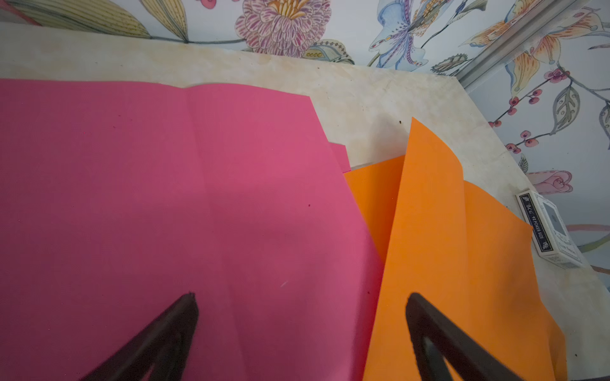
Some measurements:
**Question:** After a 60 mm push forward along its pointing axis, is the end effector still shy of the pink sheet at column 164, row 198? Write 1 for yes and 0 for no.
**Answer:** 0

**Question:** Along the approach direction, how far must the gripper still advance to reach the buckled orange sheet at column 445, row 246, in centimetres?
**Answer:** ~7.1 cm.

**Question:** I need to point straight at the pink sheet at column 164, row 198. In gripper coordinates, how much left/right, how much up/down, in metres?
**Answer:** 0.073 m left, then 0.031 m up.

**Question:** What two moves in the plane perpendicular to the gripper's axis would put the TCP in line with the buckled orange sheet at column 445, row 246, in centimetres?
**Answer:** 11.6 cm right, then 3.1 cm down.

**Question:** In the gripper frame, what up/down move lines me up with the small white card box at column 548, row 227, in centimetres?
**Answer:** 8.6 cm down.

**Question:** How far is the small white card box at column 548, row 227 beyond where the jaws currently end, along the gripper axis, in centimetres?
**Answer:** ~16.7 cm.

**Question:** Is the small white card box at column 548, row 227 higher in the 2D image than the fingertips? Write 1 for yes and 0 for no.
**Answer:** 1.

